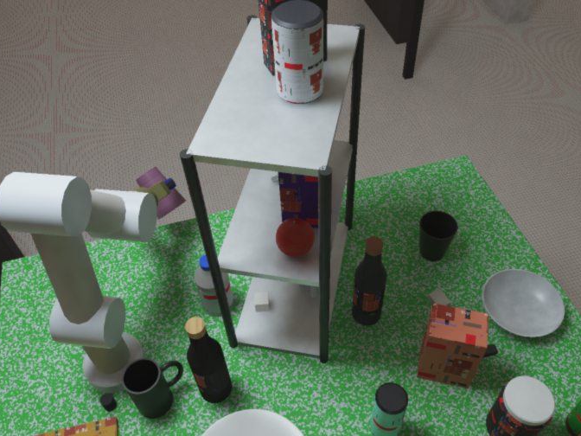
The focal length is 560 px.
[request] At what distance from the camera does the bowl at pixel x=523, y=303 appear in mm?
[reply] 1130
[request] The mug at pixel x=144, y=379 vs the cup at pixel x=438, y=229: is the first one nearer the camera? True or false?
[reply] true
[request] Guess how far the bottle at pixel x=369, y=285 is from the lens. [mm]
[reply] 1011
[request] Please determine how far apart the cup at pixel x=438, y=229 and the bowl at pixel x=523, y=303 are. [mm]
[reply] 230
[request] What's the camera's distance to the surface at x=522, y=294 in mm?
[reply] 1144
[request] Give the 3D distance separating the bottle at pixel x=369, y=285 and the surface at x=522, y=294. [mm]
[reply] 365
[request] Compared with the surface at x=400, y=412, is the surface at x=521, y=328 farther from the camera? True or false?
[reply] true
